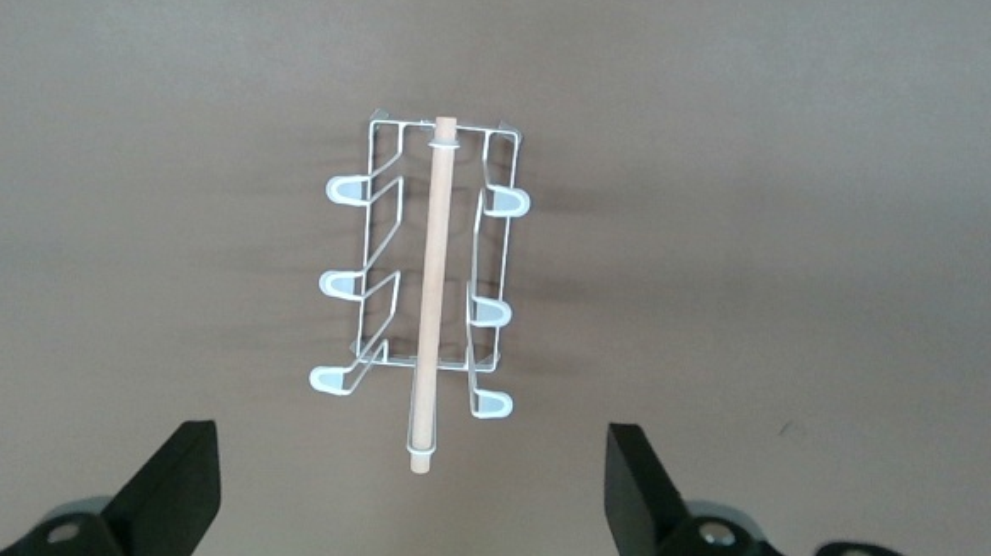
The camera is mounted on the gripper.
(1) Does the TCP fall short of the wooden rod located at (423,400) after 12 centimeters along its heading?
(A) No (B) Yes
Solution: (B)
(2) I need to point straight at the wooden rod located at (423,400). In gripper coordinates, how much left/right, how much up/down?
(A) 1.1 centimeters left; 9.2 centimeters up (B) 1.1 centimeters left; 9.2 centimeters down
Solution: (B)
